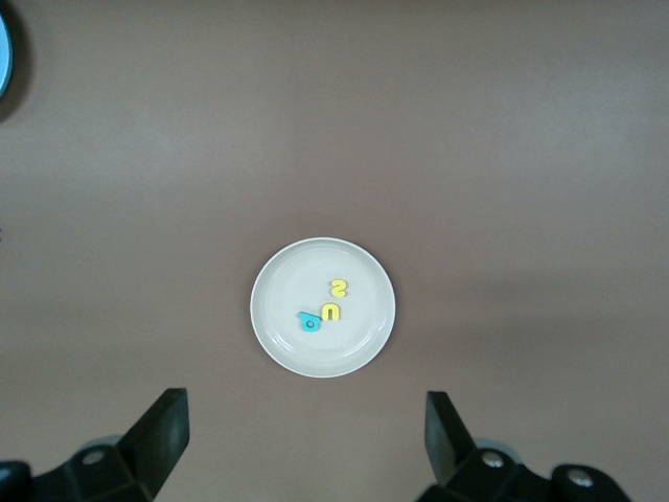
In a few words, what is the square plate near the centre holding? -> The plate is round; it holds small letters.
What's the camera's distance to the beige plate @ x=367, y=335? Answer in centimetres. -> ~57.5 cm.
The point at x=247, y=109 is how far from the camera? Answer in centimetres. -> ~54.0 cm.
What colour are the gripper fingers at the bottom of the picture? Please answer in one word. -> Black
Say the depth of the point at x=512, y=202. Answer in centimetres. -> ~55.7 cm.
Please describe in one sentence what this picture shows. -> A round plate holding three small letter-shaped pieces rests on a plain surface, with two dark gripper fingers at the bottom and part of a blue object at the left edge.
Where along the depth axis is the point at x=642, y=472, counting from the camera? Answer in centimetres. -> ~61.2 cm.
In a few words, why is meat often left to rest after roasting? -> To help it retain its juices.
